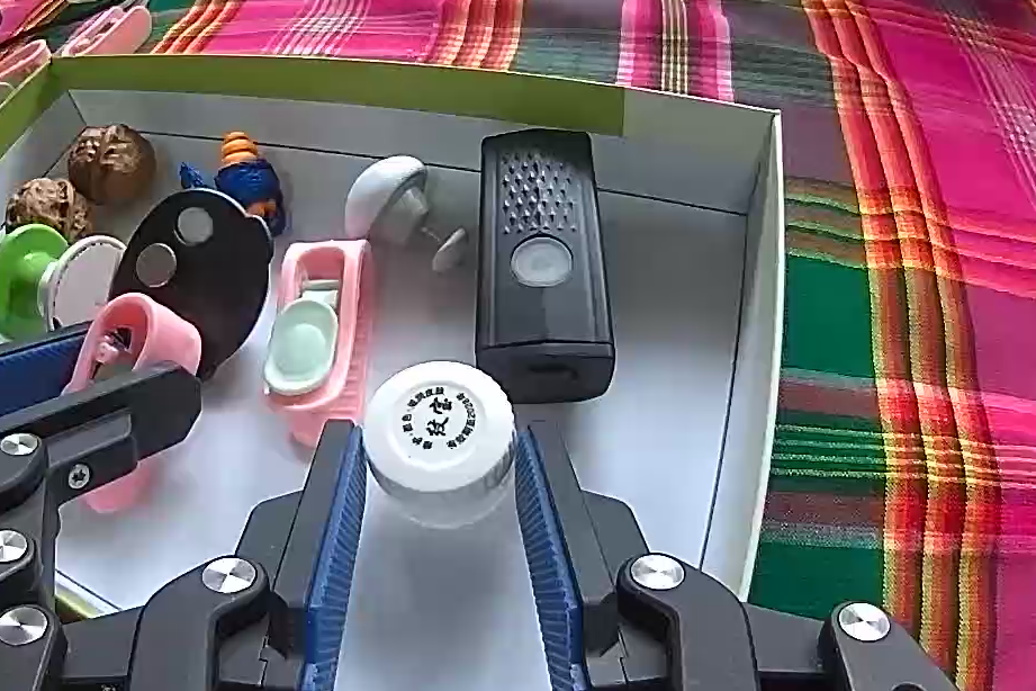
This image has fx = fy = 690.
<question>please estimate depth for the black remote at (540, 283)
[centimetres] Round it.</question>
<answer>Roughly 14 centimetres.</answer>
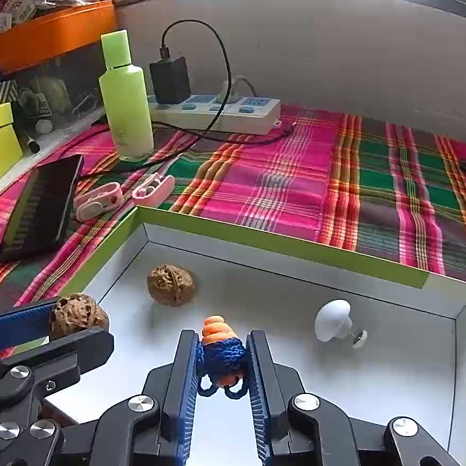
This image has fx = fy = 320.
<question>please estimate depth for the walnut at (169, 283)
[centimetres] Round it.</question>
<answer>Roughly 19 centimetres.</answer>
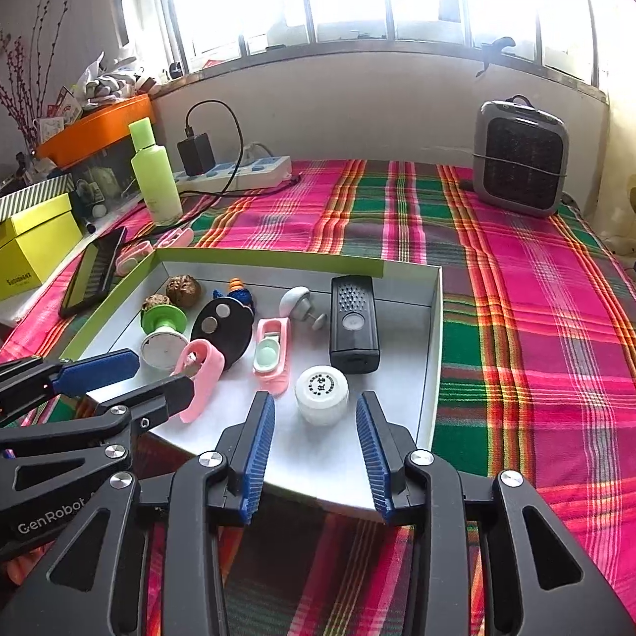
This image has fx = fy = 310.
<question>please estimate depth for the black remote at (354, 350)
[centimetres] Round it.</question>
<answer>Roughly 16 centimetres.</answer>
